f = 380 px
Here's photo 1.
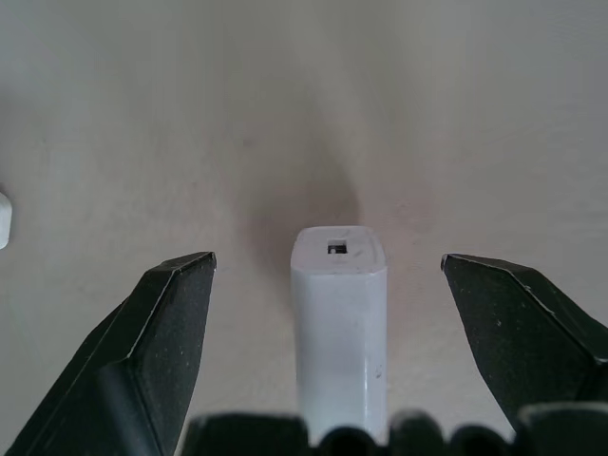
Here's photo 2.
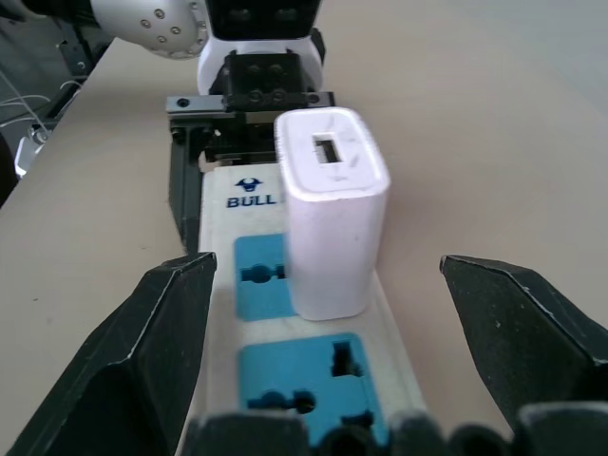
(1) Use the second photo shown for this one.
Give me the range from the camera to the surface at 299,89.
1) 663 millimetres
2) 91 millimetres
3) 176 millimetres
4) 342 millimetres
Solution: 3
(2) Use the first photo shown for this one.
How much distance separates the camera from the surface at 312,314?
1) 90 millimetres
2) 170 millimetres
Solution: 1
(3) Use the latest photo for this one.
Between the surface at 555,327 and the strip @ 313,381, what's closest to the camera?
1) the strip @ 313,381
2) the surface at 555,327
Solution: 2
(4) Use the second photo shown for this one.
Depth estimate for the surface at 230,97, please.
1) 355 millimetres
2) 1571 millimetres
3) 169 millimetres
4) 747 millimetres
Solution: 3
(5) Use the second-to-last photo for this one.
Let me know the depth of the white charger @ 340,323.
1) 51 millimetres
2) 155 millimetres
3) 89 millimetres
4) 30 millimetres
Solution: 3
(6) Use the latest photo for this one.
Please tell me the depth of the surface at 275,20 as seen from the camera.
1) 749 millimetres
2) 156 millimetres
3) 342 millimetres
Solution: 2
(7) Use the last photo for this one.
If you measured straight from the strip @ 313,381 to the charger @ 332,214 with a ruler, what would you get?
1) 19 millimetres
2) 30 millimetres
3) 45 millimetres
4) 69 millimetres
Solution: 3
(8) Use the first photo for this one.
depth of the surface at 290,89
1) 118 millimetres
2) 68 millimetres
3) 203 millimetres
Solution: 1
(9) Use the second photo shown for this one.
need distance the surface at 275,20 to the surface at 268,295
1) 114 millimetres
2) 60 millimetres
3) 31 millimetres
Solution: 1
